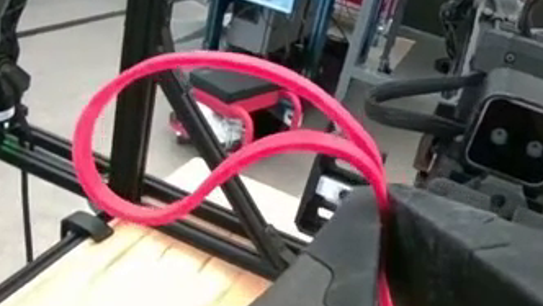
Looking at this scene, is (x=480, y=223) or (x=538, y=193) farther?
(x=538, y=193)

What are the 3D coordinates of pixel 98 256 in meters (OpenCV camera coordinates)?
(-0.197, 0.118, 0.645)

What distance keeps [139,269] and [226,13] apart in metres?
2.248

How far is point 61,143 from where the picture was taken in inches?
31.21

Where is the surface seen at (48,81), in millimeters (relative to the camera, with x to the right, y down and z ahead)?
(-1021, -337, 2529)

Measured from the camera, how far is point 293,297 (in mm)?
65

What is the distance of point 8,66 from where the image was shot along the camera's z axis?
728 millimetres

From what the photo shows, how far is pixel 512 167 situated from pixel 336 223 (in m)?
0.211

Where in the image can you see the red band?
(386,305)

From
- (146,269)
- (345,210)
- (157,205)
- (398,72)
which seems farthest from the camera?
(398,72)

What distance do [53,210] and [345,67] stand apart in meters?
1.539

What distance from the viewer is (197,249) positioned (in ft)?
2.254

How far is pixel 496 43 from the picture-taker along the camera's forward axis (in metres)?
0.302

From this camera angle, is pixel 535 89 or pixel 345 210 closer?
pixel 345 210

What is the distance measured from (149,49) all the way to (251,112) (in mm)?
1673

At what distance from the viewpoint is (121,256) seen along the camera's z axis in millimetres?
651

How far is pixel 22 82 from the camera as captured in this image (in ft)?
2.485

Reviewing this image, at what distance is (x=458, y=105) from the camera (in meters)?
0.322
